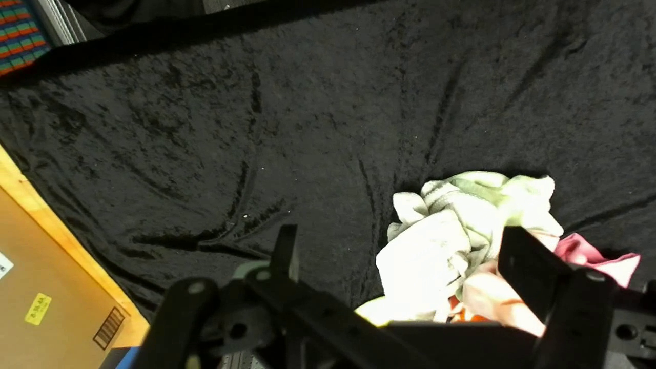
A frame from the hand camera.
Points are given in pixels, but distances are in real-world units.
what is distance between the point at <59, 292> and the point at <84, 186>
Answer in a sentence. They're about 21.5cm apart.
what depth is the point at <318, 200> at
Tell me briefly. 57.6cm or so.
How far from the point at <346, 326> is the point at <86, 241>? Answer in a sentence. They're about 74.3cm apart.
